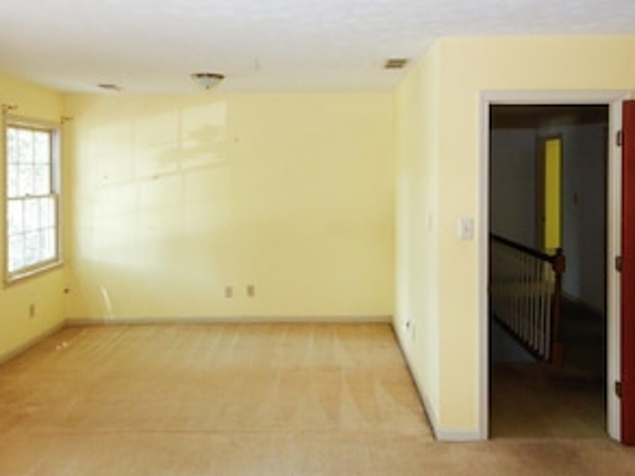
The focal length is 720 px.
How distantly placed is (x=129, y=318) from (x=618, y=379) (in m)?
5.22

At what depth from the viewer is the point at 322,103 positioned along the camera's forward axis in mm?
7585

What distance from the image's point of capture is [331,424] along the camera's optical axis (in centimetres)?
452

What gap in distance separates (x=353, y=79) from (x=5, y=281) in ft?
11.2

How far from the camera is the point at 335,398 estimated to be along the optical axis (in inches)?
199

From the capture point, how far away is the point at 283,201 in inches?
301

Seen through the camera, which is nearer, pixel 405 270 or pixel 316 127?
pixel 405 270

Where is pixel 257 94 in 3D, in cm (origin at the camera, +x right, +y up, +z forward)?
(-60, 147, 750)

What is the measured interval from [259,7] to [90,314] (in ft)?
16.7

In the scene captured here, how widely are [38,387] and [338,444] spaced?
251 centimetres

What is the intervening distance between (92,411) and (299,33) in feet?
9.15

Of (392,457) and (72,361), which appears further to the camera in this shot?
(72,361)

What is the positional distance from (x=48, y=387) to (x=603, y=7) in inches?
176

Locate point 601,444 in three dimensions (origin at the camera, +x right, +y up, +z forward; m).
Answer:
(1.66, -1.21, 4.10)

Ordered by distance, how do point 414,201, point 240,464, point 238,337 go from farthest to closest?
1. point 238,337
2. point 414,201
3. point 240,464

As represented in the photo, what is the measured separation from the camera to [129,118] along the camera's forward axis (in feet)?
25.0

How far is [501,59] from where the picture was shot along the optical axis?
4.14 m

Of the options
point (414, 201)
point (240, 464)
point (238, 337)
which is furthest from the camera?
point (238, 337)

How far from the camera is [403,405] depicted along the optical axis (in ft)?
16.0

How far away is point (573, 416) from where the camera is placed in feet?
15.2

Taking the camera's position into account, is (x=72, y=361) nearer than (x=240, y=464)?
No

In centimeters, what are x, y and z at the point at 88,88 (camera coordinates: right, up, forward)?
(-214, 140, 694)

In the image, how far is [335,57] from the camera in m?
5.02
